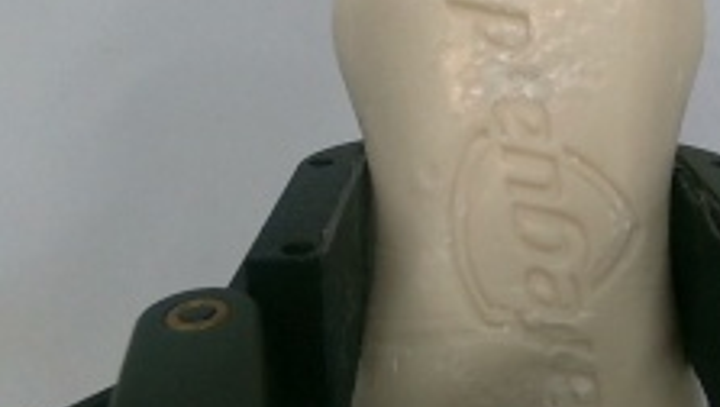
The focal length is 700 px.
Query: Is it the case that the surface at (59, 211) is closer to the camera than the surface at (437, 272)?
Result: no
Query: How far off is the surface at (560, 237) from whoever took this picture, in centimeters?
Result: 7.5
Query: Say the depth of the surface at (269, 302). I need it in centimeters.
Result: 7.3
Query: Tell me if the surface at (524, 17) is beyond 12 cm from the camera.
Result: no
